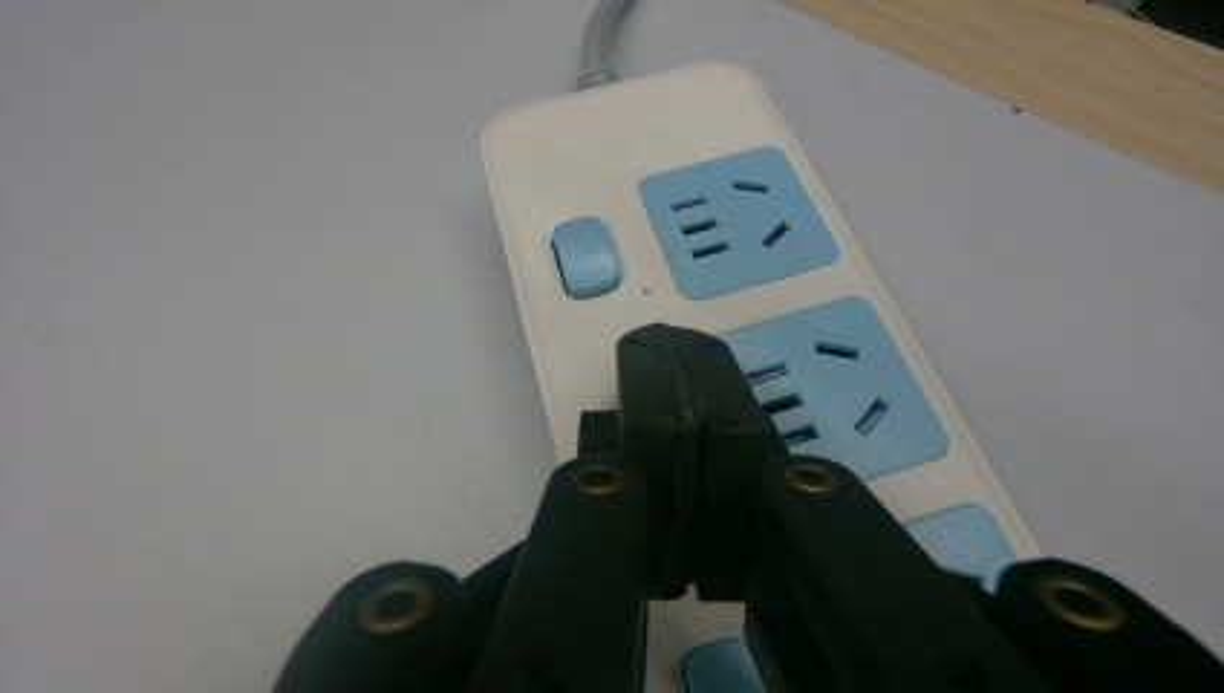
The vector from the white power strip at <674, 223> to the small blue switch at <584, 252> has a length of 2.0cm.
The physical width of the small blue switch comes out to 1.2cm.
